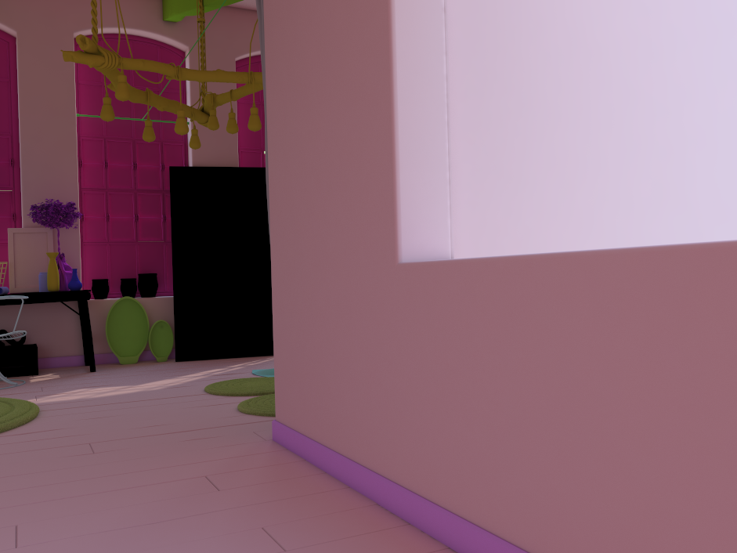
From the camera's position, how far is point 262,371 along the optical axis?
636 centimetres

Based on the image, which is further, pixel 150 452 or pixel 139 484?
pixel 150 452

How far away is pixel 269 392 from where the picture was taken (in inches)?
208

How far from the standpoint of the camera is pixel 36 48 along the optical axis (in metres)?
7.36

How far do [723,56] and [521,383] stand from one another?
8.12 feet

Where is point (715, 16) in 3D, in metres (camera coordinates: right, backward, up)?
(1.72, -3.43, 1.28)

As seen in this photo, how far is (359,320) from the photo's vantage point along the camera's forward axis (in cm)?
281

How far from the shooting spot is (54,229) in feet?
24.3

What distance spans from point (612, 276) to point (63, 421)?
392 cm

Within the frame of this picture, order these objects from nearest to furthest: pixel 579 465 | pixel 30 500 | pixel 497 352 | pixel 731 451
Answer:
pixel 731 451 < pixel 579 465 < pixel 497 352 < pixel 30 500

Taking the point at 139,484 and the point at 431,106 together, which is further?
the point at 139,484

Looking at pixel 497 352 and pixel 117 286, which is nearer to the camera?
pixel 497 352

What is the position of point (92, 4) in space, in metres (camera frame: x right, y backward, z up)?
(-1.87, -4.73, 1.84)

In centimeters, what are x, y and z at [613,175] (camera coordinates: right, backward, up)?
(110, -311, 45)

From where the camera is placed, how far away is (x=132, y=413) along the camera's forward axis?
470cm

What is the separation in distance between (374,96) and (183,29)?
20.4ft

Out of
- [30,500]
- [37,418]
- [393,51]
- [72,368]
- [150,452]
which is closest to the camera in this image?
[393,51]

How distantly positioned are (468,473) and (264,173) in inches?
258

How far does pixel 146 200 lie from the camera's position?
317 inches

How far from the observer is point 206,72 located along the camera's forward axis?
5.14 metres

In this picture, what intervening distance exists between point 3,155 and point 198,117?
266 centimetres

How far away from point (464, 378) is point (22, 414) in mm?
3508

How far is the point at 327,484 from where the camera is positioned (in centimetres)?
295
